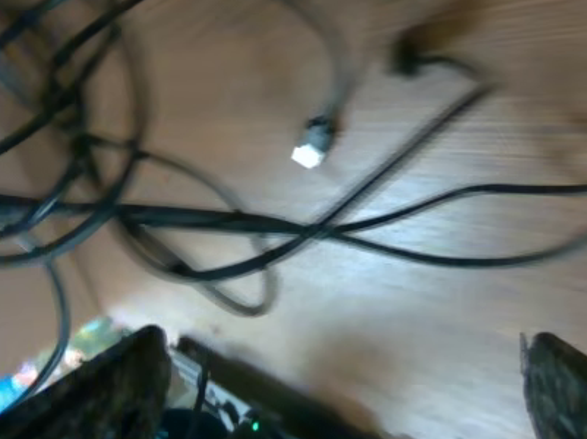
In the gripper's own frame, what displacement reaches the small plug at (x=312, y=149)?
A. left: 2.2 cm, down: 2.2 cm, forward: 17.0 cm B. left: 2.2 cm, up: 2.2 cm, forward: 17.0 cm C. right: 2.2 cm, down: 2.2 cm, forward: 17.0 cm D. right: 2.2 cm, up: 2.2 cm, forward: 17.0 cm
A
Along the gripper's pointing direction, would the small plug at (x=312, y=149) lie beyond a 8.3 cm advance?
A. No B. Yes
B
